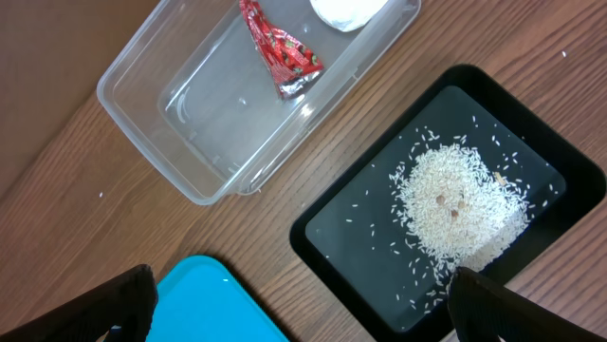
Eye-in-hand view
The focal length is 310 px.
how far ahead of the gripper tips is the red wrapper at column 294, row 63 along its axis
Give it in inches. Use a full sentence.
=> Along where the gripper points, the separation between its tips and the red wrapper at column 294, row 63 is 12.2in.
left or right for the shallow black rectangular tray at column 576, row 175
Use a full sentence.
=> Relative to the end effector, the shallow black rectangular tray at column 576, row 175 falls on the right.
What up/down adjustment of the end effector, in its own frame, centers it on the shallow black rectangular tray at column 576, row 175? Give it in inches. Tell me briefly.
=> The gripper should go 2.6in down.
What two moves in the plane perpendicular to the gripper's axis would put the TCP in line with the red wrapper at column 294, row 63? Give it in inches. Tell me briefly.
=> Move 0.4in left and 1.4in up.
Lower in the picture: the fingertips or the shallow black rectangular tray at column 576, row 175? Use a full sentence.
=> The fingertips are lower in the picture.
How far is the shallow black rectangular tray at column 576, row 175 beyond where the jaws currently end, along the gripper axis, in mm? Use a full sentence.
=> In the gripper's forward direction, the gap from the tips to the shallow black rectangular tray at column 576, row 175 measures 216mm.
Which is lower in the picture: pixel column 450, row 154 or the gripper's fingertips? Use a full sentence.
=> In the picture, the gripper's fingertips appear lower than pixel column 450, row 154.
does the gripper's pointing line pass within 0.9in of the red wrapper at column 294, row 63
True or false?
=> false
